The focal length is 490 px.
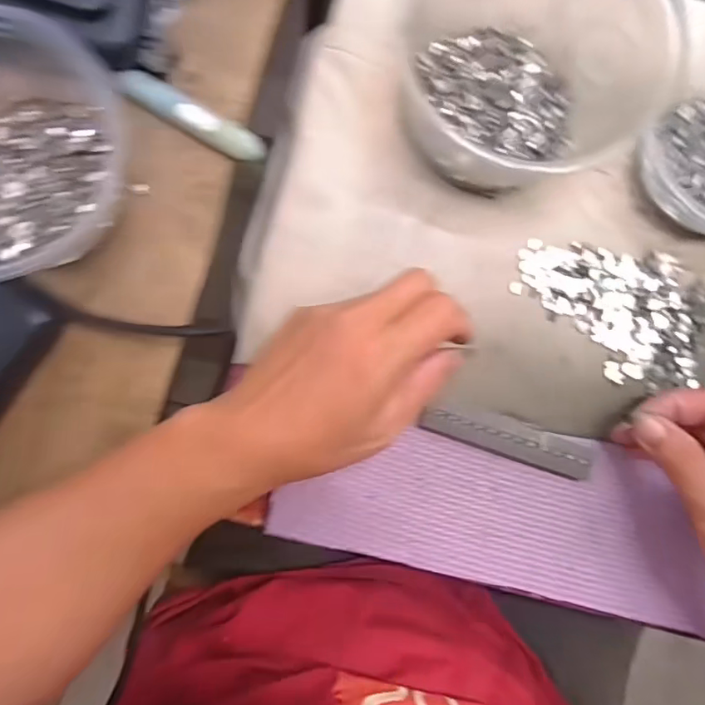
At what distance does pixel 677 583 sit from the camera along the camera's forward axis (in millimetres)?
296

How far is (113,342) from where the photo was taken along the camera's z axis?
0.244 meters

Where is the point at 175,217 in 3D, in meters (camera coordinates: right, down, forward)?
(-0.092, -0.070, 0.249)

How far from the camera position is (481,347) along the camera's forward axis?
0.288 m

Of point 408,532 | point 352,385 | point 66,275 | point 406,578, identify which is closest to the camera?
point 352,385

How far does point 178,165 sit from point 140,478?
15.7cm

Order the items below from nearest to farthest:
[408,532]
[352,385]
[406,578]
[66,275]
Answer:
1. [352,385]
2. [66,275]
3. [408,532]
4. [406,578]

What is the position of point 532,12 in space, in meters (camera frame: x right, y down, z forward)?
(0.115, -0.219, 0.314)

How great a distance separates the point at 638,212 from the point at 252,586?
1.118ft

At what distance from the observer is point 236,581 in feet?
1.095

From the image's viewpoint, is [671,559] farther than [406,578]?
No

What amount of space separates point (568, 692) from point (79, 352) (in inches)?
16.41

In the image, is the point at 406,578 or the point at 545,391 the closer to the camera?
the point at 545,391

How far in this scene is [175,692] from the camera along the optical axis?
28.4cm

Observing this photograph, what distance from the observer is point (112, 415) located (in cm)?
24.3

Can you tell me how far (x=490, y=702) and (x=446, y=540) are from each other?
0.119m

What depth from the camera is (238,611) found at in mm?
319

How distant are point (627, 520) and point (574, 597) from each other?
2.09 inches

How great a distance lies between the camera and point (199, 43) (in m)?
0.257

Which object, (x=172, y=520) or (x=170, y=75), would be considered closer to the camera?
(x=172, y=520)

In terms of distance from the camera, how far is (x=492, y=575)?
0.287 m

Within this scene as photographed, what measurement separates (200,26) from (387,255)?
0.526ft

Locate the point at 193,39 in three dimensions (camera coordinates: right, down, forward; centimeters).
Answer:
(-8.6, -16.8, 25.5)
